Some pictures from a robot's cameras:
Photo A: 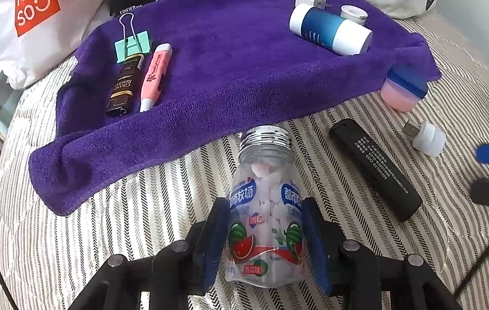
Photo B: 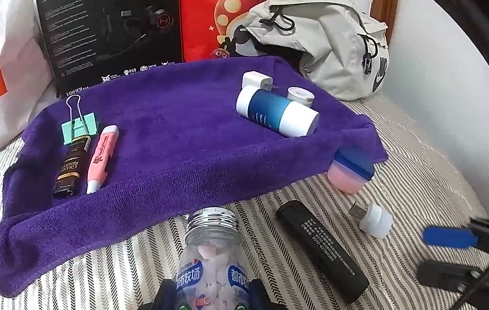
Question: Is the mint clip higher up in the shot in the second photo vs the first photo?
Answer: No

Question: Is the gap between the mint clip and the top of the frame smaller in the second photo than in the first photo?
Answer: No

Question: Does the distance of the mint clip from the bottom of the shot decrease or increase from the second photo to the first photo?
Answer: Increase

